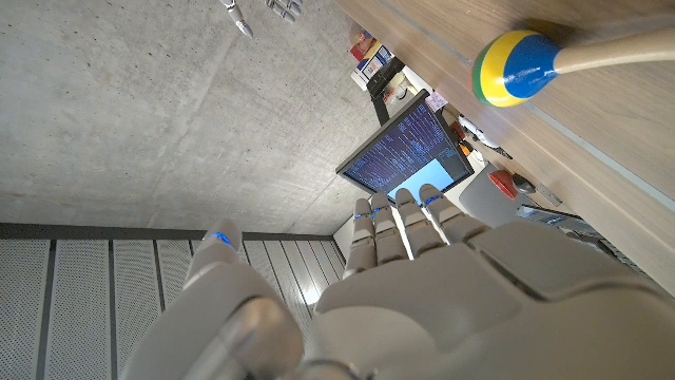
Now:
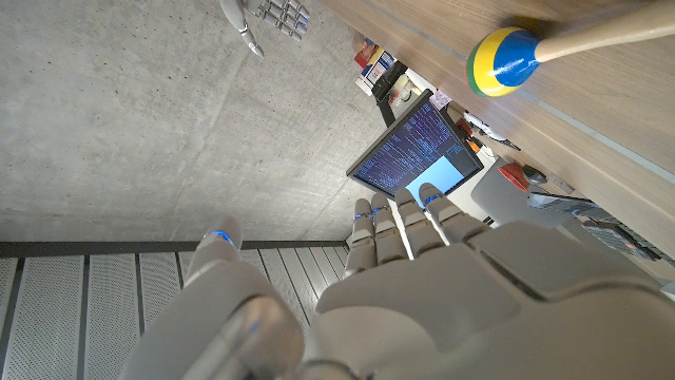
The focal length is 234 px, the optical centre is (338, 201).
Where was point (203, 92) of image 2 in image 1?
[187, 73]
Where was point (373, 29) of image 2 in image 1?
[372, 20]
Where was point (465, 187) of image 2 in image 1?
[454, 191]
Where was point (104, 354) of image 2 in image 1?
[69, 346]
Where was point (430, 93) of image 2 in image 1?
[427, 94]
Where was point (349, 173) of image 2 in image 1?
[339, 170]
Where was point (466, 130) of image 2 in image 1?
[459, 134]
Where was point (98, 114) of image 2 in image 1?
[67, 88]
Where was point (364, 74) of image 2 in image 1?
[360, 68]
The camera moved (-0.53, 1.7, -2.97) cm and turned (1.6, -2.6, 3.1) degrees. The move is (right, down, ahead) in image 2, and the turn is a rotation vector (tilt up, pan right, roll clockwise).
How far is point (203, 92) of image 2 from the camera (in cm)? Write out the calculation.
Same point in image 1: (187, 73)
Lens distortion: small, but non-square pixels can throw off triangulation
Depth by eye ≈ 107.9 cm
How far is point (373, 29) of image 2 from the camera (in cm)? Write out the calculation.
Same point in image 1: (372, 20)
Lens distortion: small, but non-square pixels can throw off triangulation
Depth by eye ≈ 66.7 cm
